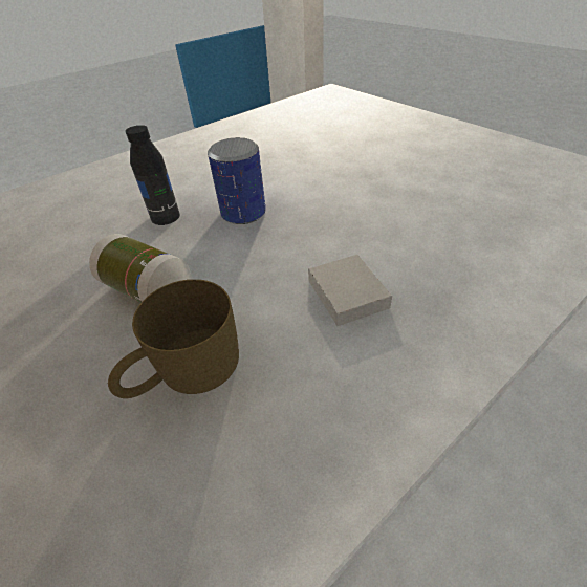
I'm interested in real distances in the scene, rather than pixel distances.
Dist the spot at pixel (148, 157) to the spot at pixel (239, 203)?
6 in

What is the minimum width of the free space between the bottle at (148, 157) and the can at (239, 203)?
3 in

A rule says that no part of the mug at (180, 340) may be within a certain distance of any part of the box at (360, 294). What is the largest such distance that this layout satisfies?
4 in

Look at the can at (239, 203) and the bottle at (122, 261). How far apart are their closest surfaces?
5 in

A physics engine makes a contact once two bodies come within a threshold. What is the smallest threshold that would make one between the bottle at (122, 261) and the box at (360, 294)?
5 in

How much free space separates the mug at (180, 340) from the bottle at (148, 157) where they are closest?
9 in

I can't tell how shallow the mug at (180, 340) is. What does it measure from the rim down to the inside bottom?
3 in

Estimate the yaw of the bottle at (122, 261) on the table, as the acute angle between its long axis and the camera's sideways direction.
32°

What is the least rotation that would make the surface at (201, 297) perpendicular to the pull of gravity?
89°

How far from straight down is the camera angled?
46°

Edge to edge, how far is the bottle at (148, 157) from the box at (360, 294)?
10 in

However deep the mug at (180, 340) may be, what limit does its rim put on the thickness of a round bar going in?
4 in

